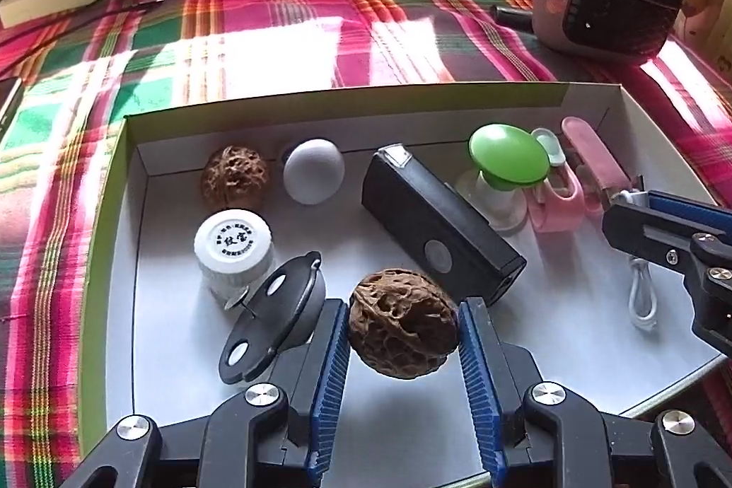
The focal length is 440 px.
Prompt: Scanning the image like a line of English text, which would you come to first, the white cap seen at (233, 239) or the walnut?
Response: The white cap

Prompt: If you numbered the walnut and the white cap seen at (233, 239) from left to right, which would get number 1: the white cap seen at (233, 239) or the walnut?
Response: The white cap

